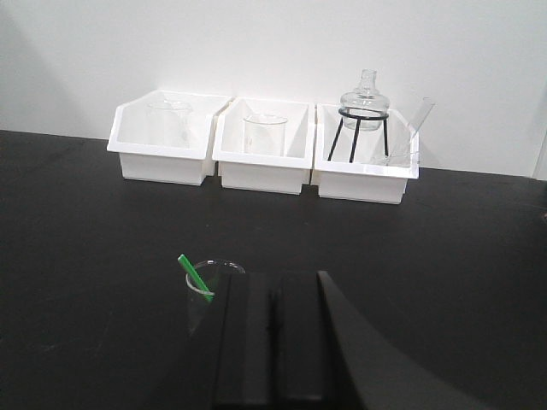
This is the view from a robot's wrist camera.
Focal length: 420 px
Estimate depth: the green spoon located at (195,277).
A: 2.844 metres B: 1.372 metres C: 0.662 metres D: 0.319 metres
D: 0.319 metres
Could you estimate how much farther the point at (169,32) is from the camera than the point at (493,327)?
A: 1.402 metres B: 0.921 metres C: 0.397 metres D: 0.605 metres
C: 0.397 metres
Camera distance of the point at (385,53)?
A: 0.781 metres B: 0.537 metres C: 0.369 metres D: 1.136 metres
A: 0.781 metres
Distance between the green spoon located at (195,277) and the point at (385,53) please
A: 0.304 metres B: 0.621 metres
B: 0.621 metres
What distance separates the point at (169,32) from the point at (367,353)?
A: 1.241 metres B: 0.818 metres C: 2.857 metres D: 1.883 metres
B: 0.818 metres
